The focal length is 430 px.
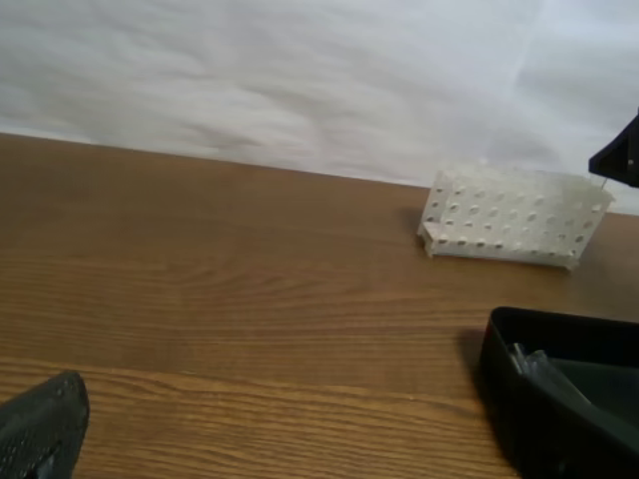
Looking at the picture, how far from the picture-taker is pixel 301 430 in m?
0.279

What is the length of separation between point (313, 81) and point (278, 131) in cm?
8.1

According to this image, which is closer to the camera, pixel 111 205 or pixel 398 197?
pixel 111 205

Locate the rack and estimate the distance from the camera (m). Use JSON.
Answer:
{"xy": [511, 217], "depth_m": 0.477}

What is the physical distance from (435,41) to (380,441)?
18.93 inches

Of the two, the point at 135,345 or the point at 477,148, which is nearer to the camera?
the point at 135,345

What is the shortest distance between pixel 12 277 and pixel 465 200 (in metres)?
0.437

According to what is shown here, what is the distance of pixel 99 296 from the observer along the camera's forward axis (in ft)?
1.149

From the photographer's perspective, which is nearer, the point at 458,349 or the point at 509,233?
the point at 458,349

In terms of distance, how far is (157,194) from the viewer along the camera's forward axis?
1.675ft

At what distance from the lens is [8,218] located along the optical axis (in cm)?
42.0

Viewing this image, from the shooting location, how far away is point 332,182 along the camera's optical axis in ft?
2.027

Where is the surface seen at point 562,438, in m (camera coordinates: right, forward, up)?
(0.043, 0.078, -0.035)

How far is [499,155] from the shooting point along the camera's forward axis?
0.633m

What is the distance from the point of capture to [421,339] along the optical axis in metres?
0.372

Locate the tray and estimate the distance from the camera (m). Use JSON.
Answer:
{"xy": [595, 386], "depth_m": 0.355}

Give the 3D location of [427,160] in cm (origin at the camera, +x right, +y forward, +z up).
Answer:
(15.6, 63.3, 11.4)

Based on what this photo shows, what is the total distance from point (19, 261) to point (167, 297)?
141mm

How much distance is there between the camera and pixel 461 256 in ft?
1.641
